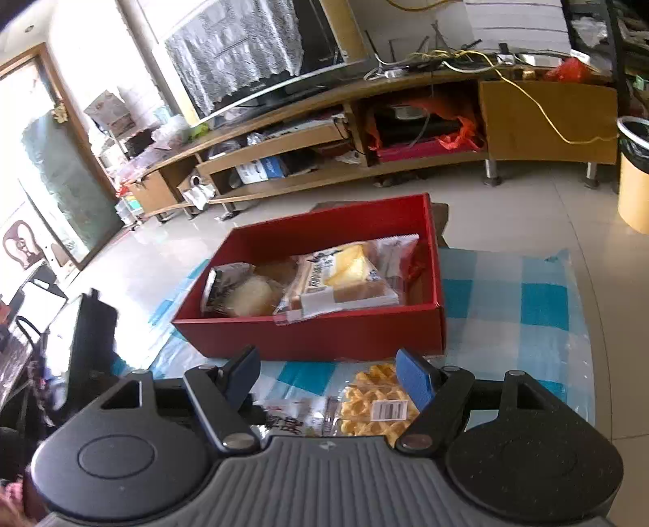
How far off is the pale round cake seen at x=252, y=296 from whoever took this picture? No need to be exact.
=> 342 mm
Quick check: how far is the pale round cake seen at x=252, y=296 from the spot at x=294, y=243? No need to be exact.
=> 116 mm
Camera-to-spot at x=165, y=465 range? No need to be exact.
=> 44 mm
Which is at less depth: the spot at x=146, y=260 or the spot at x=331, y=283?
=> The spot at x=331, y=283
